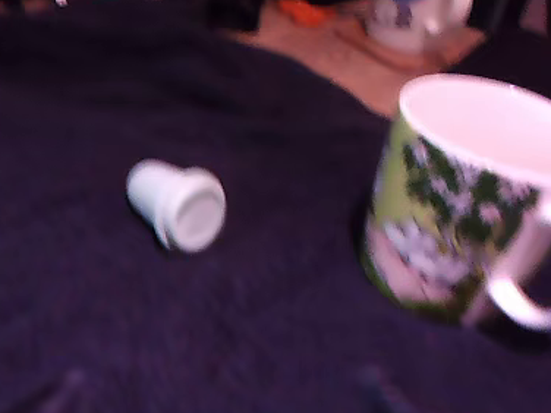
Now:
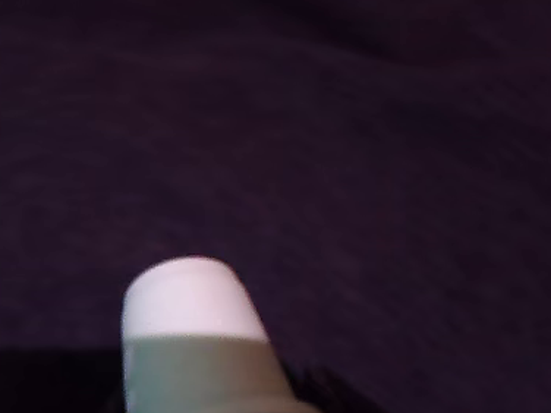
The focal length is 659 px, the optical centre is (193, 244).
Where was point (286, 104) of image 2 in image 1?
[204, 135]
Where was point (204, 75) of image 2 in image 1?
[166, 125]
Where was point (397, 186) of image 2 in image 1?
[254, 162]
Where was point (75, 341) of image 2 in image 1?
[120, 203]
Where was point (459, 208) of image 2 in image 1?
[281, 169]
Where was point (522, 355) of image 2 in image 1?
[306, 212]
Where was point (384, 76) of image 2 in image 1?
[247, 125]
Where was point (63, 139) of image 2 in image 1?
[106, 144]
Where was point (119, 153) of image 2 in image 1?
[131, 149]
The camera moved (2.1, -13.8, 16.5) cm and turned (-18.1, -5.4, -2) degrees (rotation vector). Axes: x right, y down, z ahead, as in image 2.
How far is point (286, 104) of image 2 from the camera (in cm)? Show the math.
Same point in image 1: (204, 135)
Lens distortion: small
Corrected for the turn = (204, 135) rotated by (18.1, 5.4, 2) degrees = (280, -99)
Disparity in y = -99 − 104 = -203 px
Pixels from centre = -99 − 244 = -343 px
Depth = (focal length × move down − pixels from centre × move ahead) ÷ disparity = (659 × (-13.8) − (-343) × 16.5) ÷ (-203) = (-9094.2 − (-5659.5)) ÷ (-203) = -3434.7 ÷ (-203) = 16.9 cm
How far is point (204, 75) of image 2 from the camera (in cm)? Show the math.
Same point in image 1: (166, 125)
Lens distortion: small
Corrected for the turn = (166, 125) rotated by (18.1, 5.4, 2) degrees = (238, -112)
Disparity in y = -112 − 75 = -187 px
Pixels from centre = -112 − 244 = -356 px
Depth = (focal length × move down − pixels from centre × move ahead) ÷ disparity = (659 × (-13.8) − (-356) × 16.5) ÷ (-187) = (-9094.2 − (-5874)) ÷ (-187) = -3220.2 ÷ (-187) = 17.2 cm
